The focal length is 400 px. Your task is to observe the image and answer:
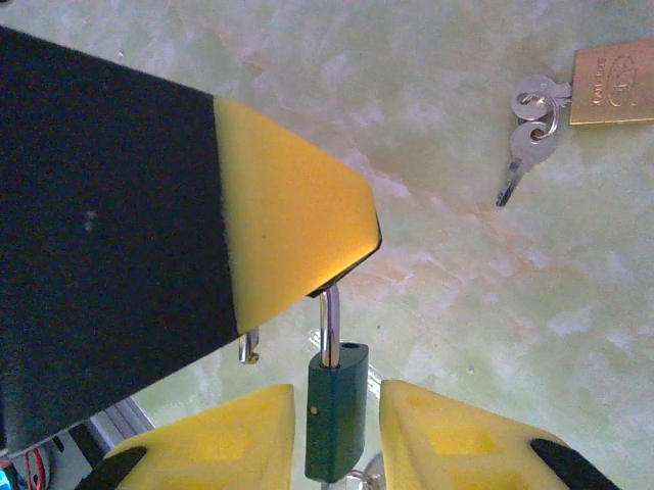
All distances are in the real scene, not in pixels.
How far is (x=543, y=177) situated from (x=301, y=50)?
4.90 inches

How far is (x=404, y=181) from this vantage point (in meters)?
0.166

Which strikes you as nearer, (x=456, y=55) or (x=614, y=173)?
(x=614, y=173)

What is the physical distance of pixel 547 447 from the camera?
0.061 meters

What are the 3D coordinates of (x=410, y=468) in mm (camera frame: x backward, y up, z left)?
(-61, -34, -12)

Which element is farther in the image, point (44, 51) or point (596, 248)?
point (596, 248)

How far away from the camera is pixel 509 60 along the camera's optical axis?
14.8 cm

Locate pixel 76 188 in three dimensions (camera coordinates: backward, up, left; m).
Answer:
(-0.054, 0.008, 0.035)

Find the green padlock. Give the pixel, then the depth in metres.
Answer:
(335, 424), 0.084 metres

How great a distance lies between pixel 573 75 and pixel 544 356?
0.097m

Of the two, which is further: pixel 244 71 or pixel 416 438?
pixel 244 71

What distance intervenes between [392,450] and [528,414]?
9.4 centimetres

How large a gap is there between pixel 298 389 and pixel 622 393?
0.418 feet

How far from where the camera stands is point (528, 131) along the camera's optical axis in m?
0.143

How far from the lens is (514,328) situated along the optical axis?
0.477 ft

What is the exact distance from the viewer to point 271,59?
0.657 feet

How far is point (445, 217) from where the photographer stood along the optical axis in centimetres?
15.8

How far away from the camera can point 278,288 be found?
61 mm
